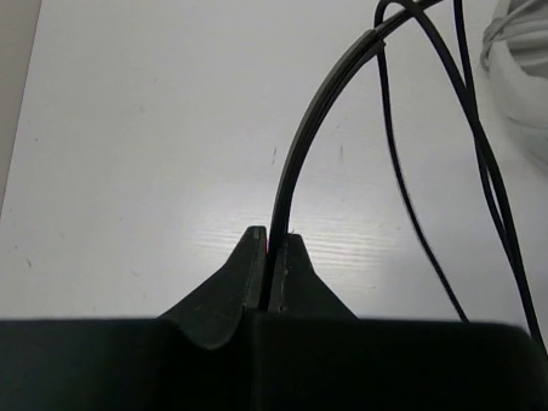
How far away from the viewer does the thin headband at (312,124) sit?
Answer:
Roughly 0.124 m
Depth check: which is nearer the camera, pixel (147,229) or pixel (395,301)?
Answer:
Pixel (395,301)
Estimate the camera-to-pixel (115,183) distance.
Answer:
Roughly 0.494 m
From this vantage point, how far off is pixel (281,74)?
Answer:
Roughly 0.458 m
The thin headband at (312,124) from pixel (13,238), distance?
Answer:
Roughly 0.493 m
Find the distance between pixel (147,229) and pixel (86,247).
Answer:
Roughly 0.070 m
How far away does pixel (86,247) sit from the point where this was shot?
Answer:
Roughly 0.495 m
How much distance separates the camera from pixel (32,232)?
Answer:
Roughly 0.515 m
